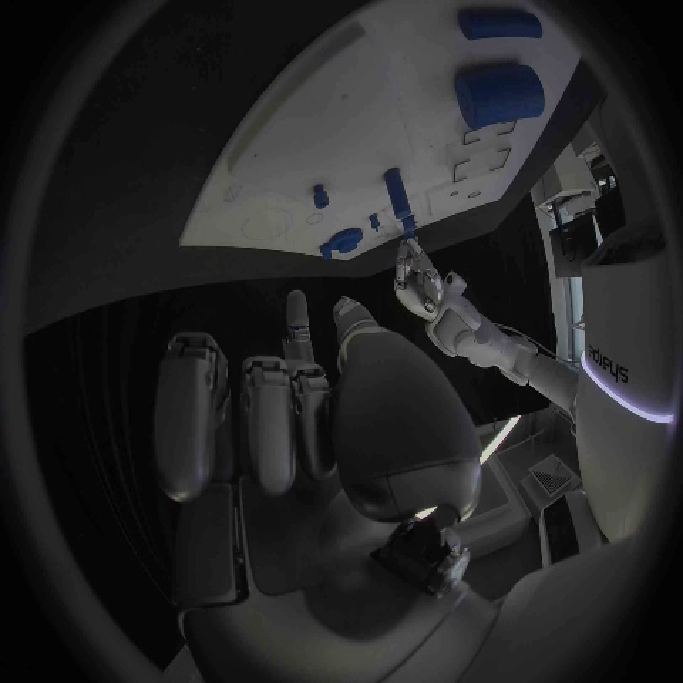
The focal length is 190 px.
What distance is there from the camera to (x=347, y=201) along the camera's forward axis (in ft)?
0.624

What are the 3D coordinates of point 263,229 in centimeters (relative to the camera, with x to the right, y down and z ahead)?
(-9.2, -11.1, 21.1)

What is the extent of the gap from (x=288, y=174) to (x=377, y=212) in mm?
183

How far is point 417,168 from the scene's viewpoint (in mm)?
172

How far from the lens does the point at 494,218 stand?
1.302 ft

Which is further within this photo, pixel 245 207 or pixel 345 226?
pixel 345 226

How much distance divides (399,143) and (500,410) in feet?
5.025

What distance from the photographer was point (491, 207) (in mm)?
313

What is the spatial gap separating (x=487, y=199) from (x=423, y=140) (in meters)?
0.252

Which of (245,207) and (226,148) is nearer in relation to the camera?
(226,148)

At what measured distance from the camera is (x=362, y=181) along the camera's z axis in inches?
6.30

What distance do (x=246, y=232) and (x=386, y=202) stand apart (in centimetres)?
19.2

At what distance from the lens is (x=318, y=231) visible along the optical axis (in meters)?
0.268

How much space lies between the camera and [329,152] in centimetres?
11.5

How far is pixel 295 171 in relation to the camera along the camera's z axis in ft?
0.404

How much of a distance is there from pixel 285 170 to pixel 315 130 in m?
0.036

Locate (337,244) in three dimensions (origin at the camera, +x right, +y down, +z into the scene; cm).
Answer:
(0.0, -13.3, 31.1)

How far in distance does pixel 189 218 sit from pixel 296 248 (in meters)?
0.185

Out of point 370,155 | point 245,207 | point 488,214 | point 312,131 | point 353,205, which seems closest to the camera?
point 312,131

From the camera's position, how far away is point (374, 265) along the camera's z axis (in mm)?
675

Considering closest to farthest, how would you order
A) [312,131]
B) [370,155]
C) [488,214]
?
[312,131]
[370,155]
[488,214]

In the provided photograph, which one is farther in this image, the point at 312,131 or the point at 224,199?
the point at 224,199

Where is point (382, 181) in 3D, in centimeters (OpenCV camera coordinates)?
(4.5, -13.1, 16.6)
